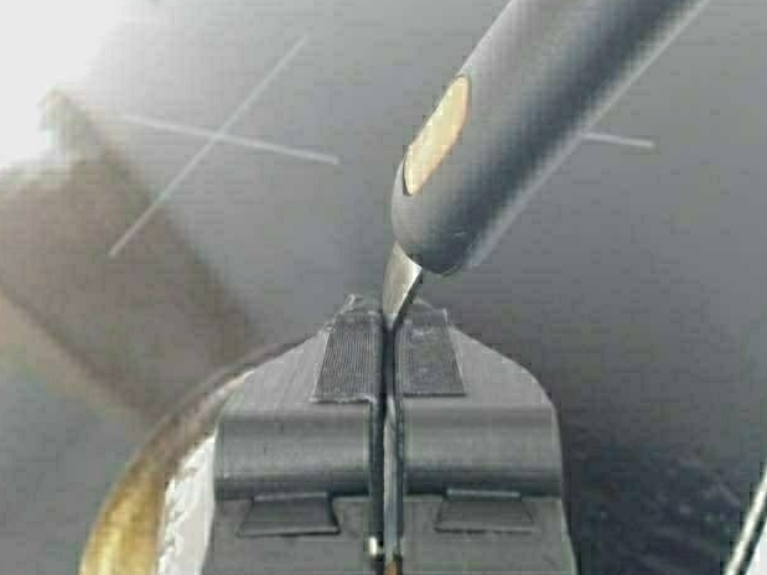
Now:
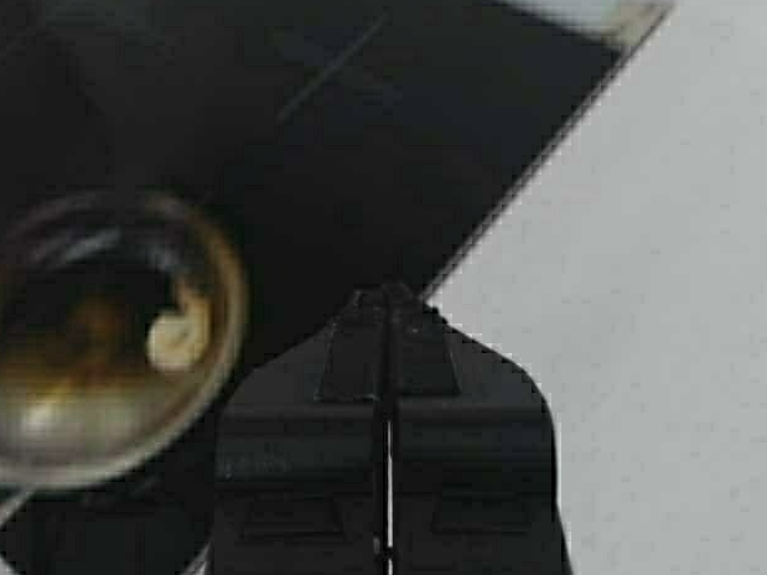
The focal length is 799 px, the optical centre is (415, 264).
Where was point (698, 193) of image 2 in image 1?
out of view
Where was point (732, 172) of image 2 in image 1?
out of view
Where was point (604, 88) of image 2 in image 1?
out of view
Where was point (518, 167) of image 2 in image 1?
out of view
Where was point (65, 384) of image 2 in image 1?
out of view
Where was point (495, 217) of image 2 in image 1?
out of view
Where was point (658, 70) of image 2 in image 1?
out of view
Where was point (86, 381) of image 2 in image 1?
out of view
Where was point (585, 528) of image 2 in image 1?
out of view
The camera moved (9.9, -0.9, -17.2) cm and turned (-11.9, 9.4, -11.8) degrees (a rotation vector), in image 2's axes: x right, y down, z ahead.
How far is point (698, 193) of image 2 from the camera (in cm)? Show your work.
Match in image 1: out of view, so can't triangulate
Depth by eye ≈ 53.7 cm
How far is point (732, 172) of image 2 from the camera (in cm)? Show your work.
Match in image 1: out of view, so can't triangulate
Depth by eye ≈ 54.4 cm
